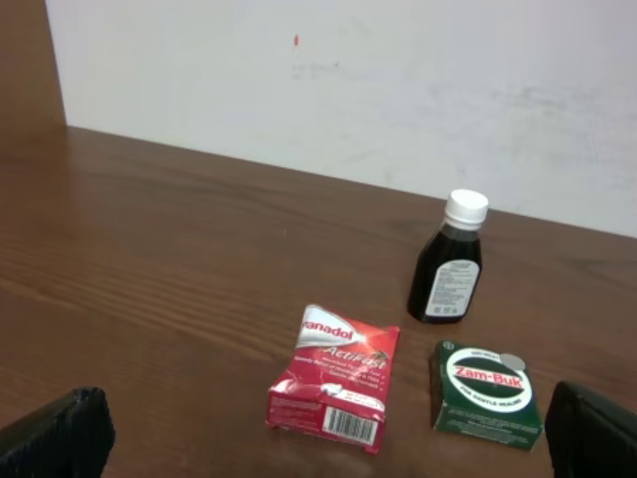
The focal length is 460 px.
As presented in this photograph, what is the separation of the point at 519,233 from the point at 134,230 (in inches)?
17.13

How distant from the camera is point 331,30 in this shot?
0.545m

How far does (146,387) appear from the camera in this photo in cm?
30.1

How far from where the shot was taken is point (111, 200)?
20.32 inches

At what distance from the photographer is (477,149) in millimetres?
566

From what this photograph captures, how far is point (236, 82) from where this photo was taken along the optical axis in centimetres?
60.6

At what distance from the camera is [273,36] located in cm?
56.5

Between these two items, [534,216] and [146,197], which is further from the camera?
[534,216]

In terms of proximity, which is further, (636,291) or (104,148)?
(104,148)

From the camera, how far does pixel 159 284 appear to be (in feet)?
1.298

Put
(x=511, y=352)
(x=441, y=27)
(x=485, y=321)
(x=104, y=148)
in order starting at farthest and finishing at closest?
(x=104, y=148), (x=441, y=27), (x=485, y=321), (x=511, y=352)

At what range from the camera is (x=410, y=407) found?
308mm

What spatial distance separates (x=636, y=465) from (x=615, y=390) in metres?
0.341

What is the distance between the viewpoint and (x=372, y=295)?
1.359 feet

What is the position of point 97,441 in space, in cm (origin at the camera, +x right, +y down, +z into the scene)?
(-4.3, 4.0, 8.9)

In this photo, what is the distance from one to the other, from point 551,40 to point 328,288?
36.0 cm

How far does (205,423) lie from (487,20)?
483 mm

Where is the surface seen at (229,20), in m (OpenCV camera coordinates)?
(-0.110, -0.270, 0.570)

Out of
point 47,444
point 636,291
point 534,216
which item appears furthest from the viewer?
point 534,216

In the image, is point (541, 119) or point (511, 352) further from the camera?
point (541, 119)

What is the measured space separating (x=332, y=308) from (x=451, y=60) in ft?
1.072

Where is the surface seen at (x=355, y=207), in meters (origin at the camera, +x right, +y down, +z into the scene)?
(0.045, -0.038, 0.564)

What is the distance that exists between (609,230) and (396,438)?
446 millimetres
